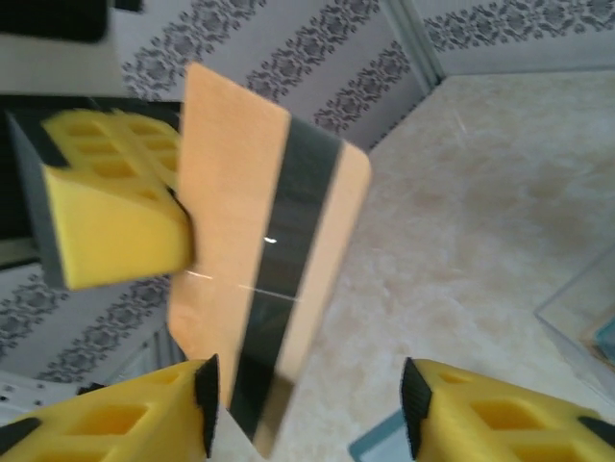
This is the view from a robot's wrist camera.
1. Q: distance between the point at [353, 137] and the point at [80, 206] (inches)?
28.6 in.
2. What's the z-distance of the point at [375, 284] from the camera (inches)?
18.8 in.
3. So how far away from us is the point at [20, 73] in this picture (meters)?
0.126 m.
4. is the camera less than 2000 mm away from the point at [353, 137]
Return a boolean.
True
